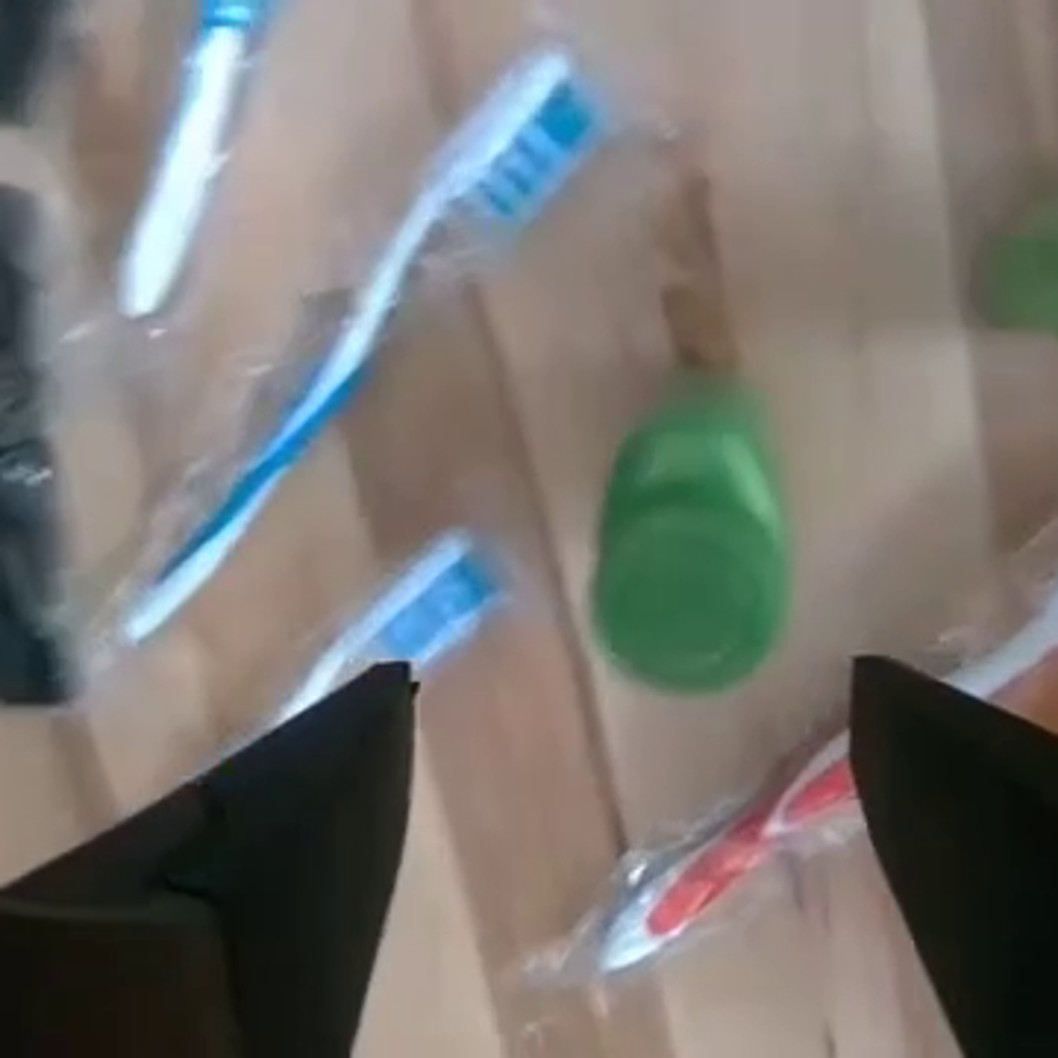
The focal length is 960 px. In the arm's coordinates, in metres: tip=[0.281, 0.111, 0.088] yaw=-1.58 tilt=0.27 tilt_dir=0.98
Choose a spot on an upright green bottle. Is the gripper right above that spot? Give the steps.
Upright green bottle: at (689, 548)
Spot straight below the gripper: (649, 690)
Error right in the image: about 0.004 m
Error up in the image: about 0.017 m
Image right, in the arm's axes = (cos(yaw), sin(yaw)) = (cos(-1.58), sin(-1.58)) = (-0.009, -1.000)
Image up, in the arm's axes = (-sin(yaw), cos(yaw)) = (1.000, -0.009)
Move = error right * image right + error up * image up = 0.004 * (-0.009, -1.000) + 0.017 * (1.000, -0.009) = (0.017, -0.004) m
New position = tip + move = (0.281, 0.111) + (0.017, -0.004) = (0.298, 0.107) m
Length of the move = sqrt(0.017^2 + (-0.004)^2) = 0.017 m
Lined up (within 0.02 m)? 0.017 < 0.02, so yes
